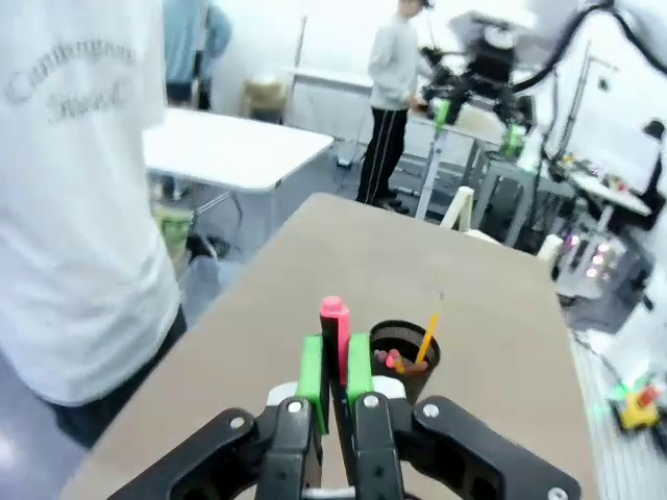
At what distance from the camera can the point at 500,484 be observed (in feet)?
0.234

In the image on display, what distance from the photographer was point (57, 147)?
333mm

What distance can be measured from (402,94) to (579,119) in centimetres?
123.5

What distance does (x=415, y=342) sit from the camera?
438mm

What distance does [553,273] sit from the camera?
2597 mm

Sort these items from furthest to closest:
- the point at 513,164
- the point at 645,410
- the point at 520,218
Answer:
the point at 520,218 → the point at 513,164 → the point at 645,410

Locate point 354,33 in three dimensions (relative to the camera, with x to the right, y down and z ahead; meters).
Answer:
(0.212, -2.361, 3.529)

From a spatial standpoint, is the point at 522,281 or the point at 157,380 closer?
the point at 157,380

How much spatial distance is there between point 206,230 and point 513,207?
2.228 meters

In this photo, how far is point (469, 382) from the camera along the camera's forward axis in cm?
49.3

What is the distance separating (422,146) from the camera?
3870mm

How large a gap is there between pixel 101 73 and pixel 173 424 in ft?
1.406

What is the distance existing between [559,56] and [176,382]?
70.3cm

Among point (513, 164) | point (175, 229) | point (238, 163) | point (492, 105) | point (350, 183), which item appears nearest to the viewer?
point (492, 105)

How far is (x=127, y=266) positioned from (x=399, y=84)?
220.7cm

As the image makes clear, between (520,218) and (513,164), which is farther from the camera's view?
(520,218)

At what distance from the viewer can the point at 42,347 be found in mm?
402

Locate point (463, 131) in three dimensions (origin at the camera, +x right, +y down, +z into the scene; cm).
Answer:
(75.5, -73.6, 205.9)

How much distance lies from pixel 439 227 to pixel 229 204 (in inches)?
86.06

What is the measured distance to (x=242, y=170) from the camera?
98.6cm

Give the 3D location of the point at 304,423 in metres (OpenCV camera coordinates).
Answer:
(-0.008, 0.047, 0.099)

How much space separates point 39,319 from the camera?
38.9cm

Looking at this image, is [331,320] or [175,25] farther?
[175,25]
